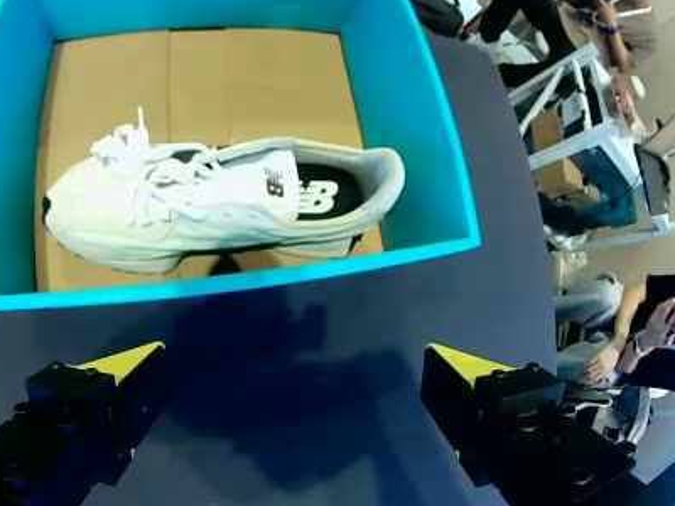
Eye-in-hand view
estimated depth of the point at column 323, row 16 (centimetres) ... 35.2
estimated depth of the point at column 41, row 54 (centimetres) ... 22.4
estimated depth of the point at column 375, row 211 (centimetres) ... 26.3
